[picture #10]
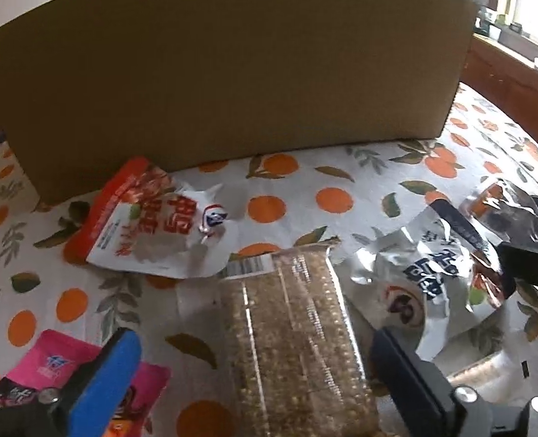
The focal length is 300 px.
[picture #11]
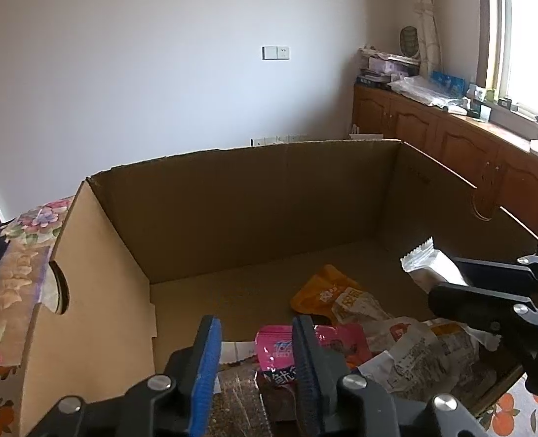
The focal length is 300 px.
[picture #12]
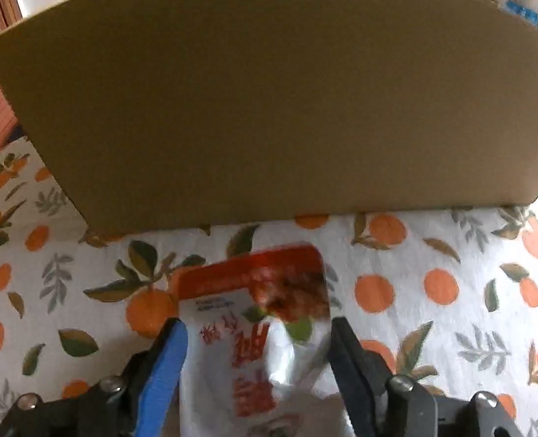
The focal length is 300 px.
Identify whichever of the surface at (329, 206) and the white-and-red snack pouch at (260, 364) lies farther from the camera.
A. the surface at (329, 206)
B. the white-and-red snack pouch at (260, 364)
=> A
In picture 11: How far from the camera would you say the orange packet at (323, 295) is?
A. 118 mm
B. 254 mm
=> B
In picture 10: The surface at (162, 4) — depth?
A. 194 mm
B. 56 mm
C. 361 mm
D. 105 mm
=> D
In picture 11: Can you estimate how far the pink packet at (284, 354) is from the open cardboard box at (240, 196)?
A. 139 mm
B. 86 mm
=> A
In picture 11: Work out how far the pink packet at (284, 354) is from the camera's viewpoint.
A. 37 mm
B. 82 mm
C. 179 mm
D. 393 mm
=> C
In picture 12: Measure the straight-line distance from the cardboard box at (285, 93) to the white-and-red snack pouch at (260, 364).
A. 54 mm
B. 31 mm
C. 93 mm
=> C
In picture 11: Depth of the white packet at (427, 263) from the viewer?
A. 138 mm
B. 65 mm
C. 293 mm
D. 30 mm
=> A
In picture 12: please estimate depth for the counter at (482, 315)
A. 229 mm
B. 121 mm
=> B
